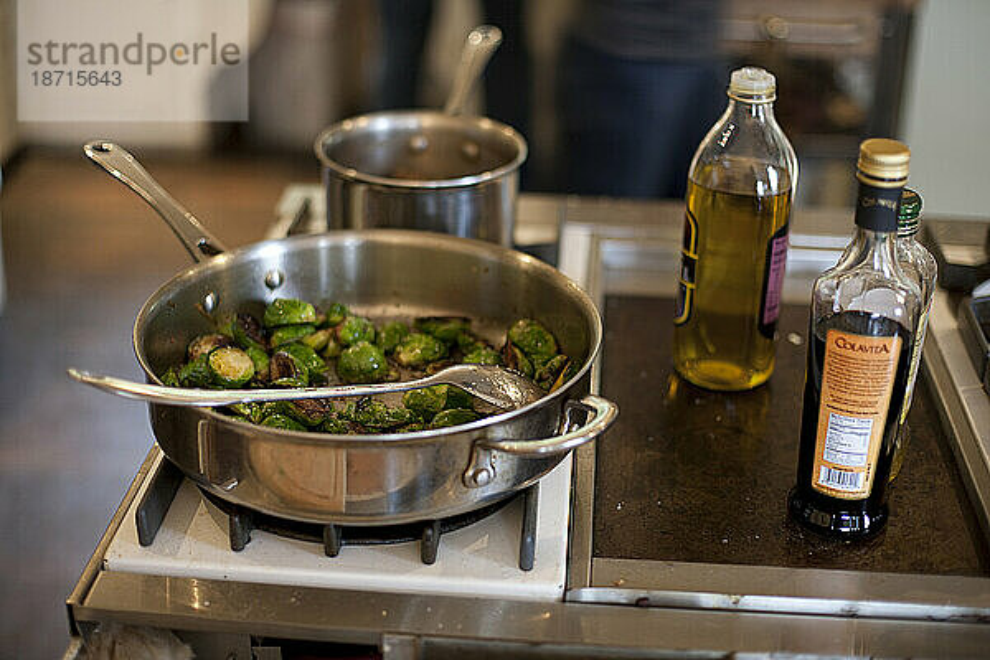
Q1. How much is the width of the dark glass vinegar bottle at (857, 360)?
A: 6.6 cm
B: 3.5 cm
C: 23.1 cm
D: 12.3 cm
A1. A: 6.6 cm

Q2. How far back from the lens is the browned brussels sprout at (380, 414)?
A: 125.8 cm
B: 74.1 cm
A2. A: 125.8 cm

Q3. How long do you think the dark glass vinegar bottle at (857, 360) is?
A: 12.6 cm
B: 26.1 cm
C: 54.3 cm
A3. B: 26.1 cm

